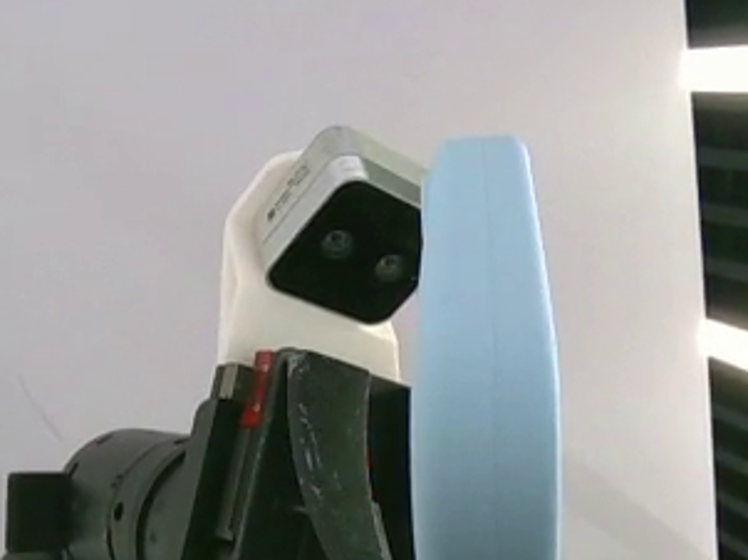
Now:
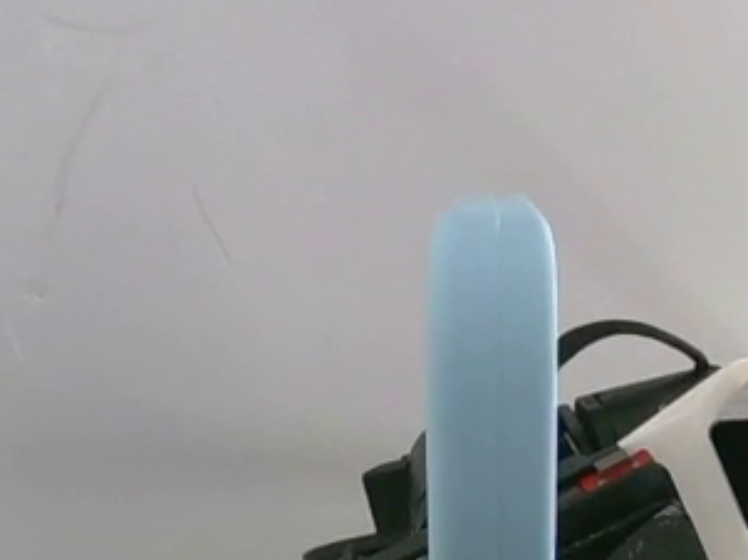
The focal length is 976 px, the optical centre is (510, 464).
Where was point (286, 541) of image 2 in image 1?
out of view
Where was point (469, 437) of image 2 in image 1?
moved
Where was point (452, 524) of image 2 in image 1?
moved
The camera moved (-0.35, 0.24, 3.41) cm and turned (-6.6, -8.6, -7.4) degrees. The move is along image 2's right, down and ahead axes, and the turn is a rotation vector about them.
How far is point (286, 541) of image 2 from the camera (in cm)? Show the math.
Same point in image 1: out of view, so can't triangulate
Depth ≈ 90.1 cm
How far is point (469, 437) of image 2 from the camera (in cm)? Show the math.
Same point in image 1: it moved, so can't triangulate
Depth ≈ 9.1 cm
